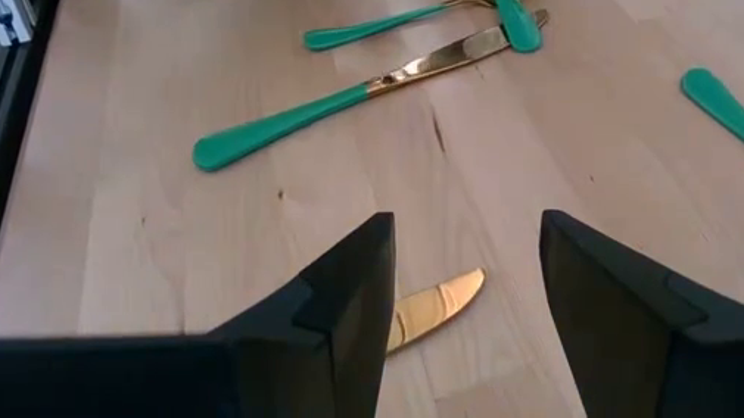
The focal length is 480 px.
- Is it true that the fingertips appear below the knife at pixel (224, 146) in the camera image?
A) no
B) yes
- B
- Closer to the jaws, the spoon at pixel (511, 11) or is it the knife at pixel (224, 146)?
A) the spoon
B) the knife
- B
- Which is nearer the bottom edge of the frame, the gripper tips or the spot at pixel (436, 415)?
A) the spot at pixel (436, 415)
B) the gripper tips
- A
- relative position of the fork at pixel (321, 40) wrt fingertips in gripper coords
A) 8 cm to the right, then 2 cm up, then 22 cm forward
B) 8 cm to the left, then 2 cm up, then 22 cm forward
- B
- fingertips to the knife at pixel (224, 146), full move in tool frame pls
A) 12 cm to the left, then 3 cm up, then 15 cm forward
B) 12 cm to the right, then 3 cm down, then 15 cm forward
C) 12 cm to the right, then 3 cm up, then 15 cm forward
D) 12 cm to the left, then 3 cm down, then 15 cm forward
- D
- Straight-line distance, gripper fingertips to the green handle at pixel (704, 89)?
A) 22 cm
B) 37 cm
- A
